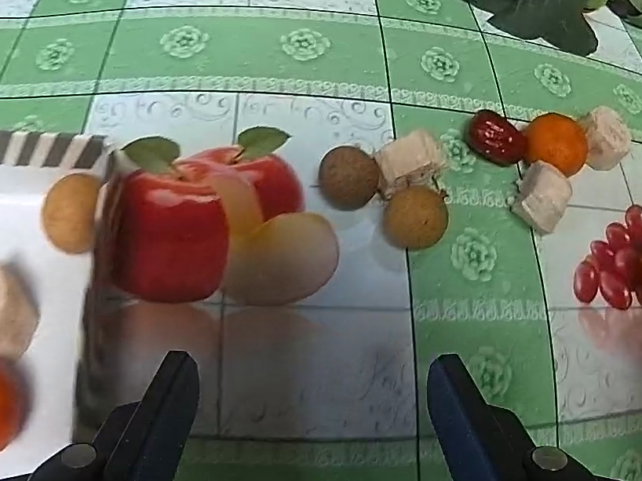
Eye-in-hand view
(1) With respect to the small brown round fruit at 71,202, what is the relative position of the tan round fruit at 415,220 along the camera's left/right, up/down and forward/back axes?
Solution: 11.7 centimeters right / 0.6 centimeters down / 1.6 centimeters forward.
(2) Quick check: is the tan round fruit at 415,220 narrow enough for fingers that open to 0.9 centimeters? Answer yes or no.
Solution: No.
